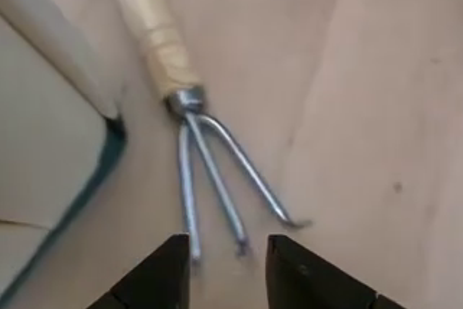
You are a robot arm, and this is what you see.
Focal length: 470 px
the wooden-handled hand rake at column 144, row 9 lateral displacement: left: 1.0 inches
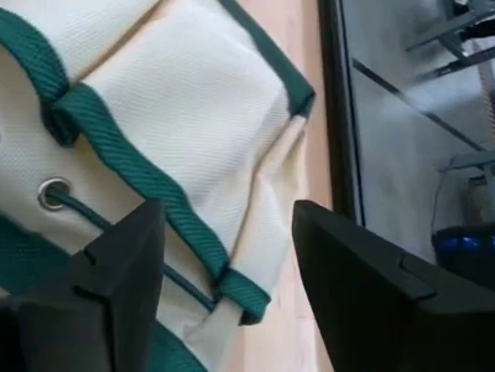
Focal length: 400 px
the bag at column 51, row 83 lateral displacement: left: 1.9 inches
